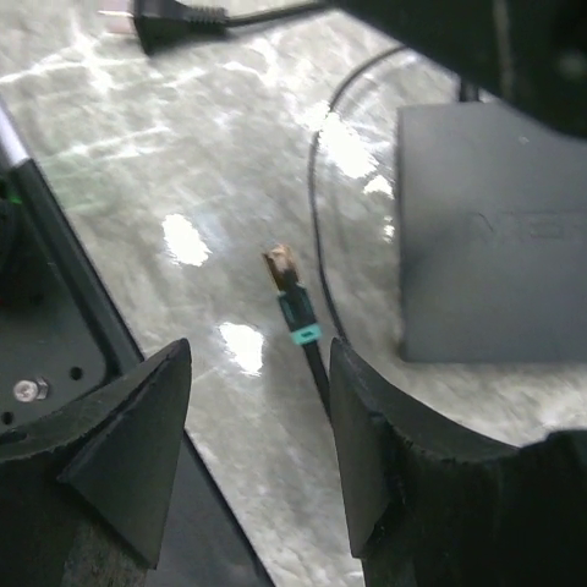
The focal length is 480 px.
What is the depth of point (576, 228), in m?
0.172
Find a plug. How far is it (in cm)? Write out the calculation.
Pixel: (162, 23)
Opposite edges: (107, 27), (226, 27)
Span in pixels = 226 - 107 = 119 px
Physical span ≈ 5.8 cm
Distance = focal length × physical span / span in pixels = 480 × 5.8 / 119 = 23.4 cm
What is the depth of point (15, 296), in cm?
22.6
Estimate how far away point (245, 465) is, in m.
0.212
